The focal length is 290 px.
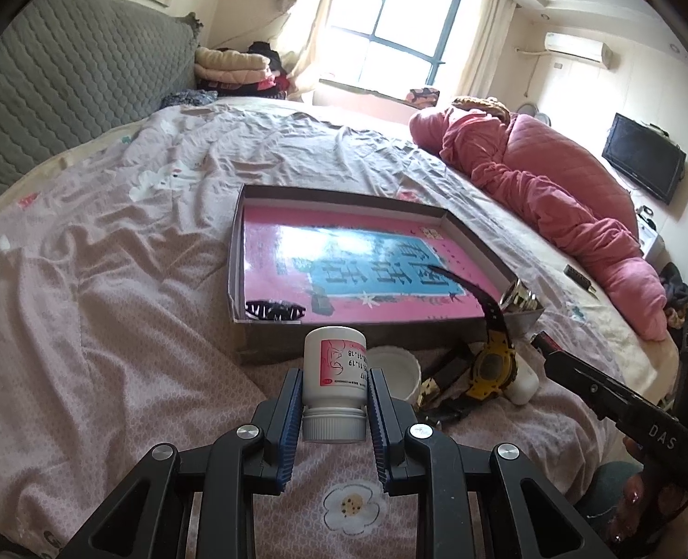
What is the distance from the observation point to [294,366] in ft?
0.58

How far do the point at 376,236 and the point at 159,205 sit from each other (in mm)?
273

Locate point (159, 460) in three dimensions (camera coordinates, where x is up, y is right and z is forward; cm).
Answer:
(-5.0, -5.2, 5.6)

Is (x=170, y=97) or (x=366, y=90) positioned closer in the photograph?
(x=170, y=97)

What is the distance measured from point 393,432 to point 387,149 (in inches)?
30.61

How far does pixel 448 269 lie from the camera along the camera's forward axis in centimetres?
32.5

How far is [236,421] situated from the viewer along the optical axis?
0.14 meters

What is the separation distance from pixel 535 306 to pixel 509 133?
39.43 inches

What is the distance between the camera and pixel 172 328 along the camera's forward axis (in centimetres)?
16.6

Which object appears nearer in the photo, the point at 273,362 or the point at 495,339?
the point at 273,362

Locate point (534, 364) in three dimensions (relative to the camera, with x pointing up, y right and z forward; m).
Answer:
(-0.082, 0.195, 0.237)

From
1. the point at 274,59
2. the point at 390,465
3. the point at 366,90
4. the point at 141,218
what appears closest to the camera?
the point at 390,465

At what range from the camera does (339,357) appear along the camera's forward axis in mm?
109

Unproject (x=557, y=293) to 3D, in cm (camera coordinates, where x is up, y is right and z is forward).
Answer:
(-1.6, 35.4, 38.0)

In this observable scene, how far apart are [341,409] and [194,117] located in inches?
36.48

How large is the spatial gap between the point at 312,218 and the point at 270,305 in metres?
0.18

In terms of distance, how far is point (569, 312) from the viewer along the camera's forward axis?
35.9cm

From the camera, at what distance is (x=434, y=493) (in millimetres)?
51

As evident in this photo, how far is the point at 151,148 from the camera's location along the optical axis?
1.379 ft

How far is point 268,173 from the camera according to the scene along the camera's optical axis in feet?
1.50

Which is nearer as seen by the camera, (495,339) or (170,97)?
(495,339)

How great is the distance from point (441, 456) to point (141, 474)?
83 millimetres

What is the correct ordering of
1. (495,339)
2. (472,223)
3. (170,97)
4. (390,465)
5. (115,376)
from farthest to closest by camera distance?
(170,97), (472,223), (495,339), (115,376), (390,465)
